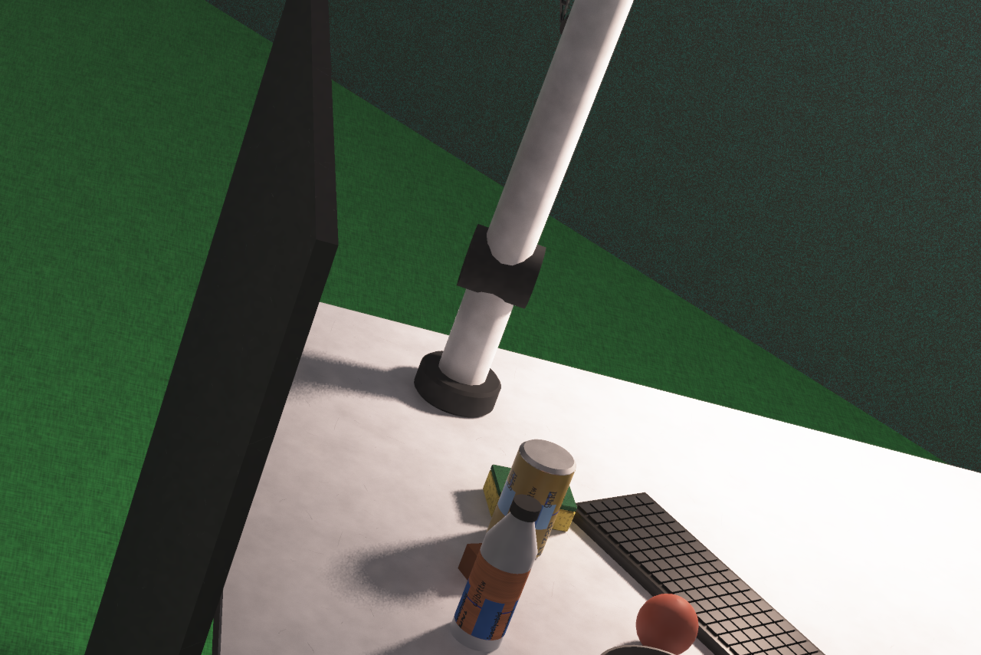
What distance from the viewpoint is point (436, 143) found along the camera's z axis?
217.58 inches

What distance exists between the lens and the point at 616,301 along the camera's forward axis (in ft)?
16.672

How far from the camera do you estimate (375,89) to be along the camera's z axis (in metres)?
5.602

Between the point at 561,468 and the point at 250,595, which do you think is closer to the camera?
the point at 250,595

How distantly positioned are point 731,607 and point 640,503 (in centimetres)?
19.8

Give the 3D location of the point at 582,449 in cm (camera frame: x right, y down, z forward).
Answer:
(11.2, 14.8, 285.3)

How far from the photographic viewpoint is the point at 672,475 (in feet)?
9.411

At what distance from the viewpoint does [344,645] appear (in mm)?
2329

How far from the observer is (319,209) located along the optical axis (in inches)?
81.32

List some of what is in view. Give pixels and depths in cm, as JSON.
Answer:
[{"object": "can", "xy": [539, 481], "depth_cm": 252.8}, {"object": "bottle", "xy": [497, 577], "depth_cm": 235.8}]

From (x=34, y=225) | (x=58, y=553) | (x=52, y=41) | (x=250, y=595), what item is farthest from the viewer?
(x=52, y=41)

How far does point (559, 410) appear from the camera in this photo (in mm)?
2921

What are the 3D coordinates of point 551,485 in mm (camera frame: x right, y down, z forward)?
(66, 170, 2531)

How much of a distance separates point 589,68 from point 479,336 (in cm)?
38.3

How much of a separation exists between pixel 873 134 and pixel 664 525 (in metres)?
2.321

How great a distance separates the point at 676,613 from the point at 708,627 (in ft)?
0.329

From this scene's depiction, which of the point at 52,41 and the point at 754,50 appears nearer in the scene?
the point at 754,50

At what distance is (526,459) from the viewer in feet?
8.302
